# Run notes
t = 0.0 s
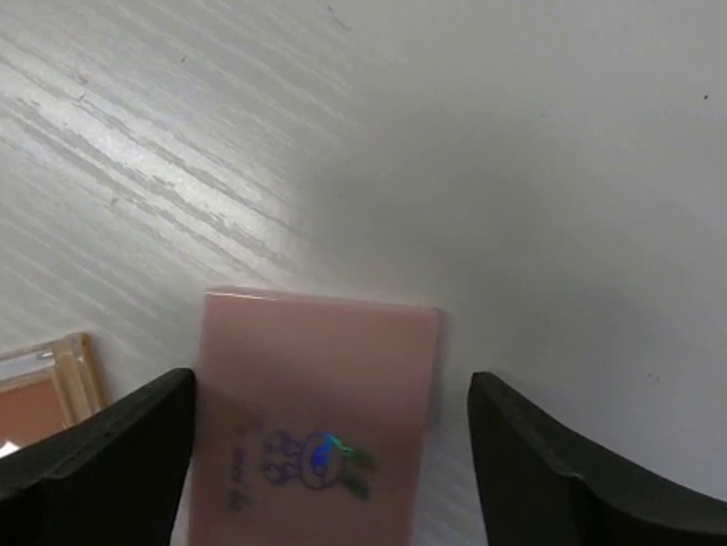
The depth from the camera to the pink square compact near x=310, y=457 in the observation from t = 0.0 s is 144 mm.
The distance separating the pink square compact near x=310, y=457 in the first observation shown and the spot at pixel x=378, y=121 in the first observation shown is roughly 76 mm.
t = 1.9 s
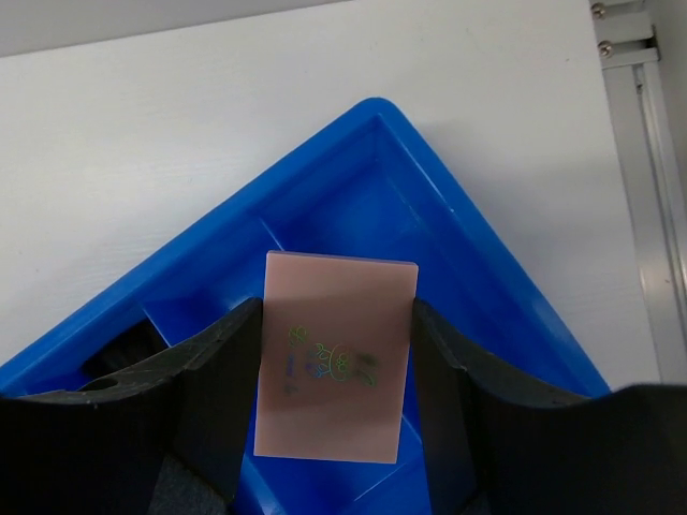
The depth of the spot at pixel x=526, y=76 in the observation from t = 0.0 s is 144 mm.
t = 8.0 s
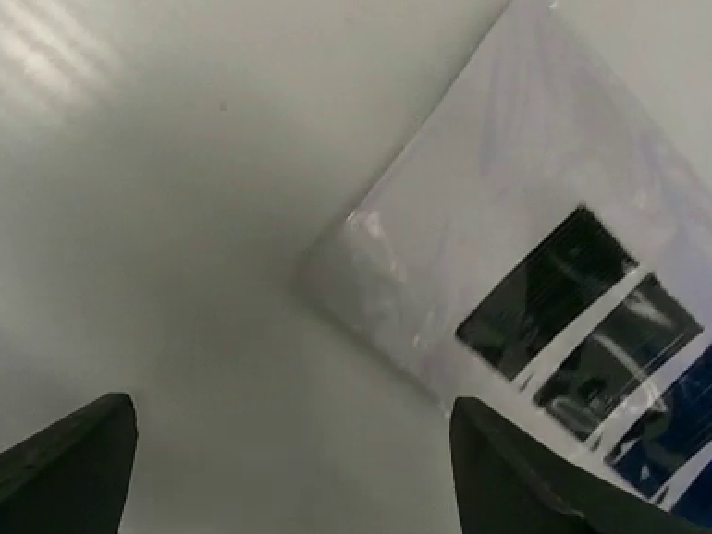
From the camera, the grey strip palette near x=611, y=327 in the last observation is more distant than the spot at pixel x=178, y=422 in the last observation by 30 mm.
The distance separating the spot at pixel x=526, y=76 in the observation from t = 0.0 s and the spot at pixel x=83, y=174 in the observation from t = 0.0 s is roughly 100 mm.
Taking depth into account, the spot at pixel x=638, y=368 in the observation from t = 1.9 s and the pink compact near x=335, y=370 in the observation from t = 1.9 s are 244 mm apart.
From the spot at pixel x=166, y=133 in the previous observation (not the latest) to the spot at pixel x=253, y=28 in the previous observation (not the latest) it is 98 mm.
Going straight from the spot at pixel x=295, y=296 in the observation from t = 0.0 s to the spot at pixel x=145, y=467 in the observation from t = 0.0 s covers 50 mm.
